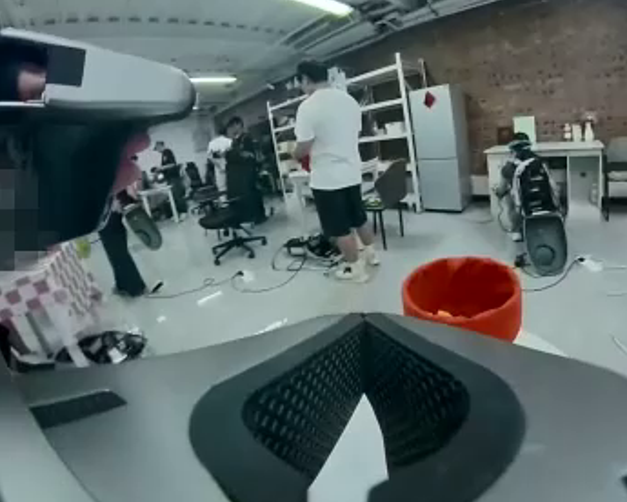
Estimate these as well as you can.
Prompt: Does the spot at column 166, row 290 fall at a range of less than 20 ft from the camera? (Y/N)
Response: Y

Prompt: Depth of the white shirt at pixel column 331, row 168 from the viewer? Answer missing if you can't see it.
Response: 5.5 ft

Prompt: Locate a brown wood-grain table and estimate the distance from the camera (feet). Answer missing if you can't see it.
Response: missing

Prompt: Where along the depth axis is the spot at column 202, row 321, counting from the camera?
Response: 6.4 ft

